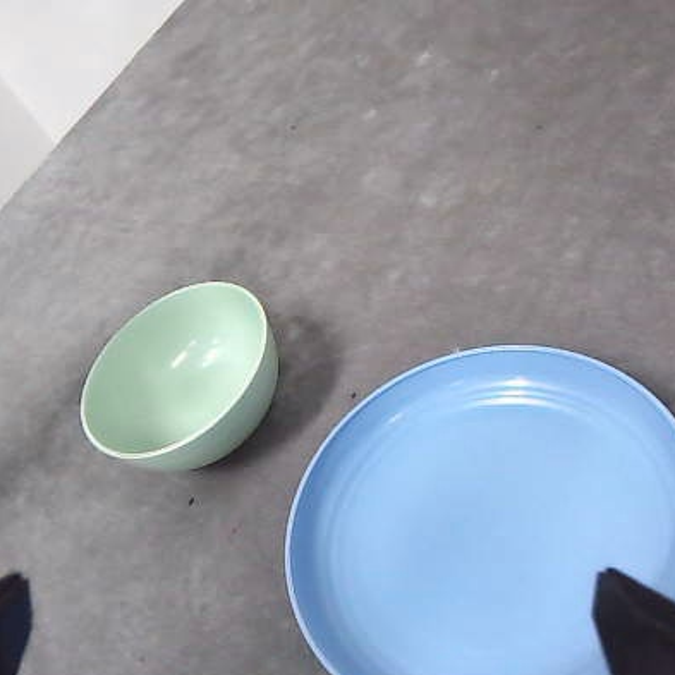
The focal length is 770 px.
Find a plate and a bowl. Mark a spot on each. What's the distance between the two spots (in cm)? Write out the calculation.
Plate: pixel (497, 533), depth ≈ 38.1 cm
Bowl: pixel (179, 378), depth ≈ 55.1 cm
Gap across the image ≈ 20.3 cm
Depth gap = 55.1 - 38.1 = 17.0 cm
Distance = sqrt(gap across the image^2 + depth gap^2) = sqrt(20.3^2 + 17.0^2) = 26.5 cm
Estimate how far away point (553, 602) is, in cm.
35.1
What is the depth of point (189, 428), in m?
0.53
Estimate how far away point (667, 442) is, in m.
0.35
